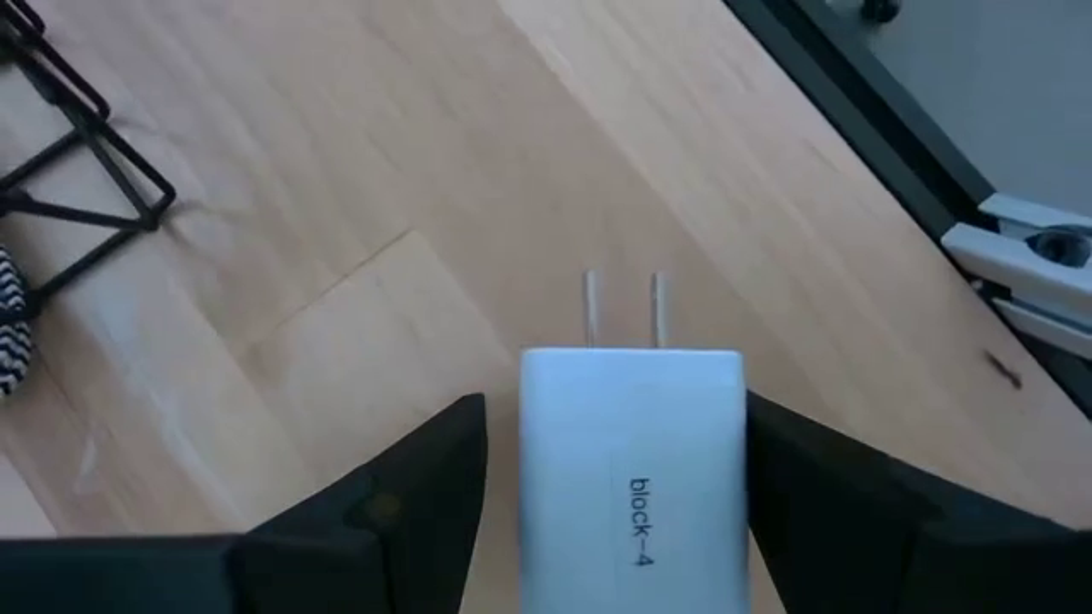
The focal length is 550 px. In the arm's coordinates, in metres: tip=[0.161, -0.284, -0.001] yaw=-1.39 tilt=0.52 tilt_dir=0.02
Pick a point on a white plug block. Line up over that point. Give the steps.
White plug block: at (632, 411)
Going straight down, the gripper lands at: (601, 408)
Error right in the image ≈ 0.001 m
Error up in the image ≈ 0.000 m
Image right, in the arm's axes = (cos(yaw), sin(yaw)) = (cos(-1.39), sin(-1.39)) = (0.180, -0.984)
Image up, in the arm's axes = (-sin(yaw), cos(yaw)) = (0.984, 0.180)
Move = error right × image right + error up × image up = 0.001 × (0.180, -0.984) + 0.000 × (0.984, 0.180) = (0.000, -0.001) m
New position = tip + move = (0.161, -0.284) + (0.000, -0.001) = (0.161, -0.285) m
Distance to move = √(0.000² + (-0.001)²) = 0.001 m
Lined up already (within 0.02 m)? 0.001 < 0.02, so yes
